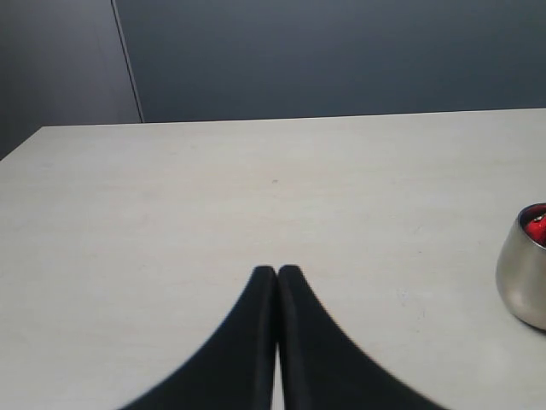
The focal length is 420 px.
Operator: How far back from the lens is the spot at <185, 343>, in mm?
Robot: Looks like 338 mm.
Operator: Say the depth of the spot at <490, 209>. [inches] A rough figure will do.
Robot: Depth: 19 in.
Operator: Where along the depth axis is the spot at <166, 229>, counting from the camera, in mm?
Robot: About 472 mm.
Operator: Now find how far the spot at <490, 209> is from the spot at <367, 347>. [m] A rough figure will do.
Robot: Approximately 0.25 m.
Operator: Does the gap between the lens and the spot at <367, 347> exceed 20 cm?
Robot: yes
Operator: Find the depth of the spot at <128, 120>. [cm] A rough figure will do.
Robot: It's roughly 99 cm from the lens.
